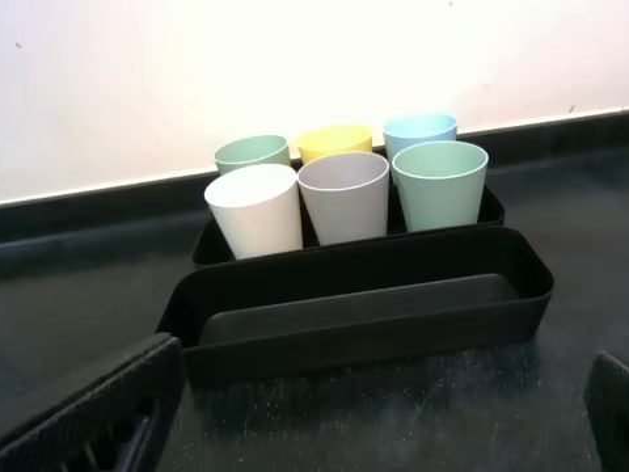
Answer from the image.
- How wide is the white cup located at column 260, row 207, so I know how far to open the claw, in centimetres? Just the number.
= 6.7
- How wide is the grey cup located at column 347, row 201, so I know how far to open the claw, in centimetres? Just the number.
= 6.8
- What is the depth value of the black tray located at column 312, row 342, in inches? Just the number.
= 10.7
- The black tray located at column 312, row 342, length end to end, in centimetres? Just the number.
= 26.7
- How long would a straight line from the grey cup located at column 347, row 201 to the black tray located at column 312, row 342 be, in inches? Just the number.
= 4.6
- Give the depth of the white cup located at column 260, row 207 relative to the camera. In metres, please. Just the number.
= 0.330
